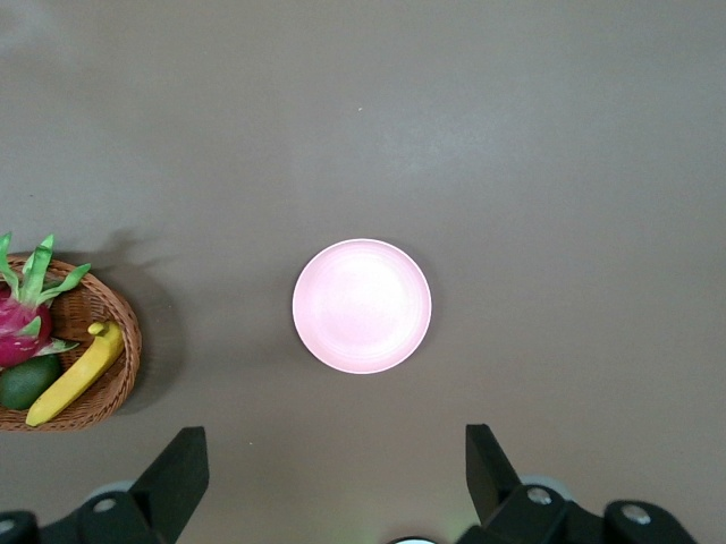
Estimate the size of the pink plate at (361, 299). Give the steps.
Physical size ~ 19.6 cm
Edges: (293, 306), (430, 306)
Apparent size = 430 - 293 = 137 px
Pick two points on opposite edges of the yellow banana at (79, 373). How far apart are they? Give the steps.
Physical size ~ 16.8 cm
Edges: (44, 422), (117, 324)
Apparent size = sqrt((117 - 44)**2 + (422 - 324)**2) = 122 px
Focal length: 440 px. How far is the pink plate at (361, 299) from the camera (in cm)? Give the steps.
Distance = focal length * physical size / apparent size = 440 * 19.6 / 137 = 62.9 cm
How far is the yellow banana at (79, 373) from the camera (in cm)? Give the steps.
Distance = focal length * physical size / apparent size = 440 * 16.8 / 122 = 60.6 cm
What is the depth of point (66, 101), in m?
0.600
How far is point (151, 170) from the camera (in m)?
0.616
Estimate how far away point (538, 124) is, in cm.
60.5
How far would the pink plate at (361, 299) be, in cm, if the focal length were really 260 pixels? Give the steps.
Distance = focal length * physical size / apparent size = 260 * 19.6 / 137 = 37.2 cm
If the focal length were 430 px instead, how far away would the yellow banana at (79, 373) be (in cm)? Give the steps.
Distance = focal length * physical size / apparent size = 430 * 16.8 / 122 = 59.2 cm
